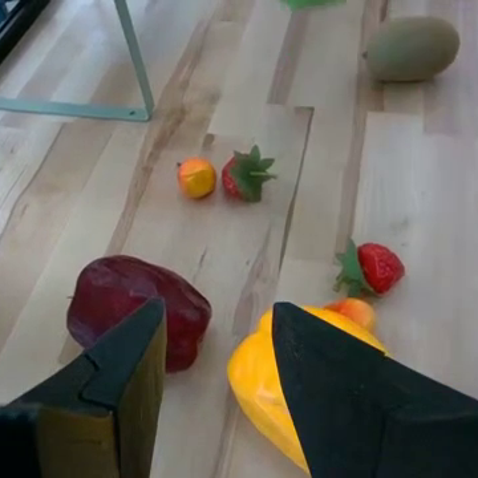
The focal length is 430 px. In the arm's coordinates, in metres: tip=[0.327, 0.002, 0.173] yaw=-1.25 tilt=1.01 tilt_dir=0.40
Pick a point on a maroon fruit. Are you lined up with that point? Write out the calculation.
Maroon fruit: at (106, 298)
Going straight down, the gripper lands at: (234, 455)
Error right in the image ≈ -0.064 m
Error up in the image ≈ 0.070 m
Image right, in the arm's axes = (cos(yaw), sin(yaw)) = (cos(-1.25), sin(-1.25)) = (0.315, -0.949)
Image up, in the arm's axes = (-sin(yaw), cos(yaw)) = (0.949, 0.315)
Move = error right · image right + error up · image up = -0.064 · (0.315, -0.949) + 0.070 · (0.949, 0.315) = (0.046, 0.083) m
New position = tip + move = (0.327, 0.002) + (0.046, 0.083) = (0.373, 0.085) m
Distance to move = √(0.046² + 0.083²) = 0.095 m
Lined up (within 0.02 m)? 0.095 ≥ 0.02, so no
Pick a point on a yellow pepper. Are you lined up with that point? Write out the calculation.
Yellow pepper: at (259, 381)
Going straight down, the gripper lands at: (234, 455)
Error right in the image ≈ 0.014 m
Error up in the image ≈ 0.020 m
Image right, in the arm's axes = (cos(yaw), sin(yaw)) = (cos(-1.25), sin(-1.25)) = (0.315, -0.949)
Image up, in the arm's axes = (-sin(yaw), cos(yaw)) = (0.949, 0.315)
Move = error right · image right + error up · image up = 0.014 · (0.315, -0.949) + 0.020 · (0.949, 0.315) = (0.023, -0.007) m
New position = tip + move = (0.327, 0.002) + (0.023, -0.007) = (0.350, -0.005) m
Distance to move = √(0.023² + (-0.007)²) = 0.024 m
Lined up (within 0.02 m)? 0.024 ≥ 0.02, so no
